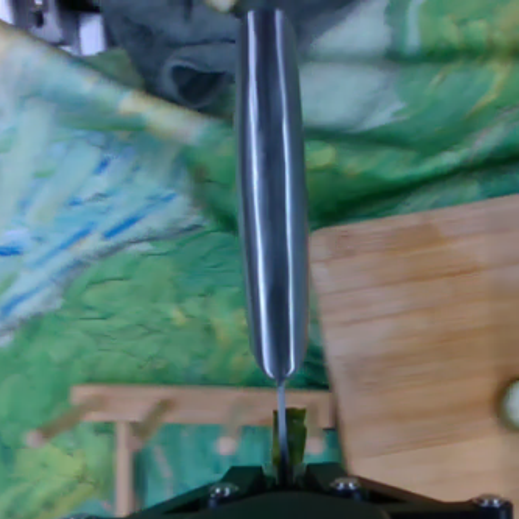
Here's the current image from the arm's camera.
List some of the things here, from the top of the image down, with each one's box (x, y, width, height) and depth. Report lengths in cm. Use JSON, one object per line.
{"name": "dark gray cloth", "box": [97, 0, 260, 109], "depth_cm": 39.6}
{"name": "wooden rack", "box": [26, 385, 309, 131], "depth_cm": 42.2}

